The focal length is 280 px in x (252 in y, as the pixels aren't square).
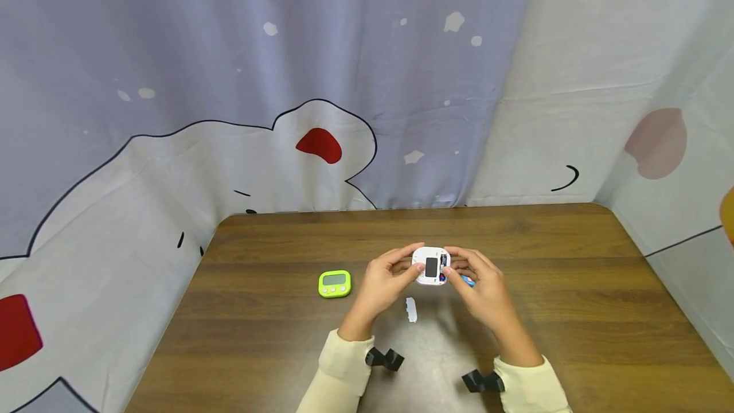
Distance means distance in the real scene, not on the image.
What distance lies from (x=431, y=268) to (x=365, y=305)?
0.12 m

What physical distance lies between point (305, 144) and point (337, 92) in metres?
0.14

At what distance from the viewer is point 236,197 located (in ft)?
2.47

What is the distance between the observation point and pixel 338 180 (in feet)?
2.23

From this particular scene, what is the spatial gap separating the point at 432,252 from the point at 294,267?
1.171ft

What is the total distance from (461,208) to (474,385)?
1.476 feet

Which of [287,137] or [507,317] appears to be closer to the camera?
[507,317]

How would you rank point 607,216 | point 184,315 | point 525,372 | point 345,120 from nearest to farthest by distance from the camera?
point 525,372
point 345,120
point 184,315
point 607,216

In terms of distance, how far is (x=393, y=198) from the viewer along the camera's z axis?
0.72m

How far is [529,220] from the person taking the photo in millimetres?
696

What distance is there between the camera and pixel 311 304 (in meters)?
0.60

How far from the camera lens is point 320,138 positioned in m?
0.57

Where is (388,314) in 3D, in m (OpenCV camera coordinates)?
(0.036, 0.237, 0.564)

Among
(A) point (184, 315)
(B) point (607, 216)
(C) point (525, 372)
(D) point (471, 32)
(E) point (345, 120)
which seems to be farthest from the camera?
(B) point (607, 216)

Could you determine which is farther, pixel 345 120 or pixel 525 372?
pixel 345 120

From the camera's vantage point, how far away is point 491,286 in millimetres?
400

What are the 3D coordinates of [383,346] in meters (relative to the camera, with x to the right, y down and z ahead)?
(0.024, 0.294, 0.538)

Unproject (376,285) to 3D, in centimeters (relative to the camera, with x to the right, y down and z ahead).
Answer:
(0.9, 13.0, 42.3)

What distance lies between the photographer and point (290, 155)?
2.045ft

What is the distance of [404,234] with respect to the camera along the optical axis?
2.291 feet

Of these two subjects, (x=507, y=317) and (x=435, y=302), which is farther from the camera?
(x=435, y=302)

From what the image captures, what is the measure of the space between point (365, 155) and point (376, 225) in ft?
0.71

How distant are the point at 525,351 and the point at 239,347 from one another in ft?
1.66
